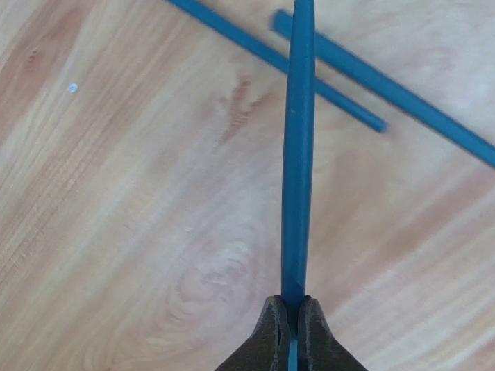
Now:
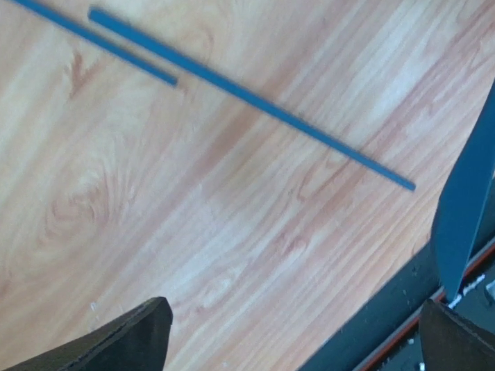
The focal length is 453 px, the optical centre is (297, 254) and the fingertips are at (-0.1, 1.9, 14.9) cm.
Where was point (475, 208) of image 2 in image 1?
out of view
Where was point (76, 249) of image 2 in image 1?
[202, 339]
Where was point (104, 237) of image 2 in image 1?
[241, 328]
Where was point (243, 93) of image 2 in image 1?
[481, 147]
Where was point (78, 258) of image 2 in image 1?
[204, 350]
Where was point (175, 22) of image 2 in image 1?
[398, 38]
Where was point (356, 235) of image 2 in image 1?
out of view
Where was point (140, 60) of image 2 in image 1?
[335, 91]
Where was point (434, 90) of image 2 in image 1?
out of view
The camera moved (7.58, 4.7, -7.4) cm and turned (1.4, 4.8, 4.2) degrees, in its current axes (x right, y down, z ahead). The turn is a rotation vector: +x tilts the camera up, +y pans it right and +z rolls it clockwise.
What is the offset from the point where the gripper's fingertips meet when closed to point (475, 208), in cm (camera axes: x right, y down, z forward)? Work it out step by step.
Same point in image 1: out of view, so can't triangulate
Depth ≈ 13.7 cm
Right of the camera = (x - centre x) * depth / focal length = (475 - 297) * 13.7 / 453 = 5.4 cm
Down from the camera = (y - centre y) * depth / focal length = (208 - 254) * 13.7 / 453 = -1.4 cm
From the fingertips = (right, down, depth) - fingertips = (5.4, -1.4, 13.7) - (-0.1, 1.9, 14.9) = (5.5, -3.3, -1.2) cm
Between the fingers? no
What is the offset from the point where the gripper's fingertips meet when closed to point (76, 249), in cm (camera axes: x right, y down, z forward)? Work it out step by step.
Same point in image 1: (202, 339)
Lens distortion: small
With the camera's turn undone = (202, 339) rotated by (-1.4, -4.8, -4.2) degrees = (168, 361)
Shift in y = 361 - 249 = 112 px
Pixels from centre = 361 - 254 = 107 px
Depth = (focal length * move down - pixels from centre * move ahead) / shift = (453 * 4.7 - 107 * (-7.4)) / 112 = (2129.1 - (-791.8)) / 112 = 2920.9 / 112 = 26.1 cm
Right of the camera ≈ -12.9 cm
Down from the camera ≈ -0.3 cm
From the fingertips = (right, down, depth) - fingertips = (-12.9, -0.3, 26.1) - (-0.1, 1.9, 14.9) = (-12.8, -2.2, 11.2) cm
Between the fingers? no
